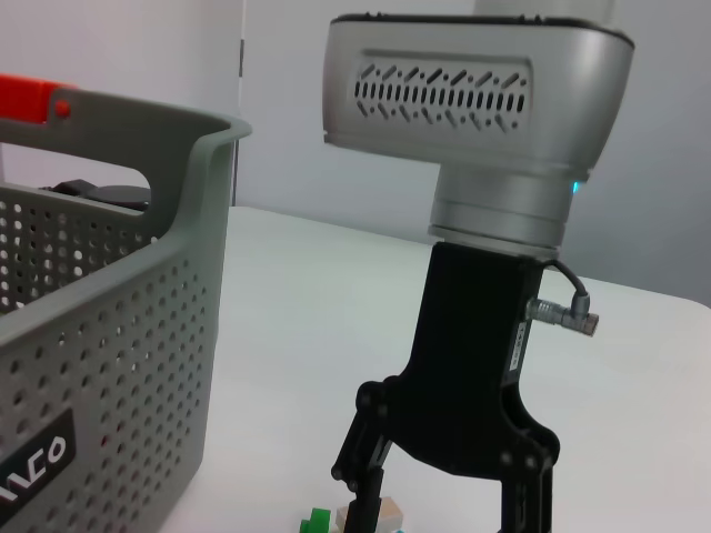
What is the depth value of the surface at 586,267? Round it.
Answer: approximately 85 centimeters
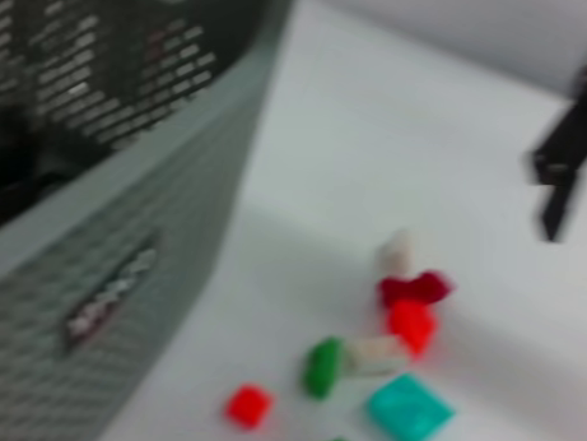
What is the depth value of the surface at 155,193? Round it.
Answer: approximately 26 centimeters
